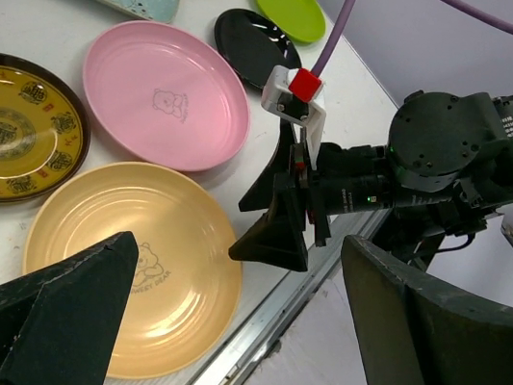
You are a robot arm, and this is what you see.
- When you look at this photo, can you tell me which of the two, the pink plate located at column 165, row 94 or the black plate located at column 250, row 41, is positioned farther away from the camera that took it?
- The black plate.
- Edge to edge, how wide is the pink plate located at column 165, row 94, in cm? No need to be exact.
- ~20 cm.
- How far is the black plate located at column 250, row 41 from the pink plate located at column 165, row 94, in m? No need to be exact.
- ~0.19 m.
